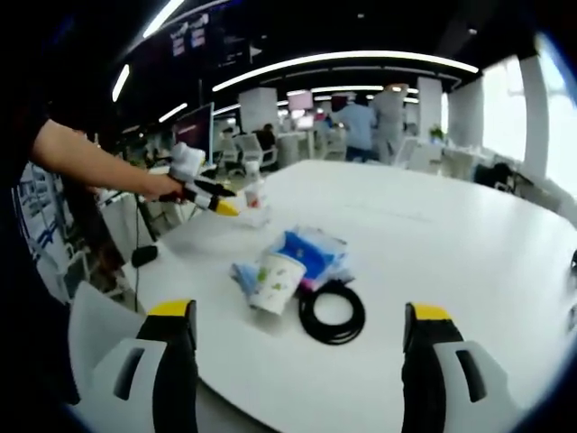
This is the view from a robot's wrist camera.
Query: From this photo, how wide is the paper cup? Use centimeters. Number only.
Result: 5.9
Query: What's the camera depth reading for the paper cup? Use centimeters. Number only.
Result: 26.0
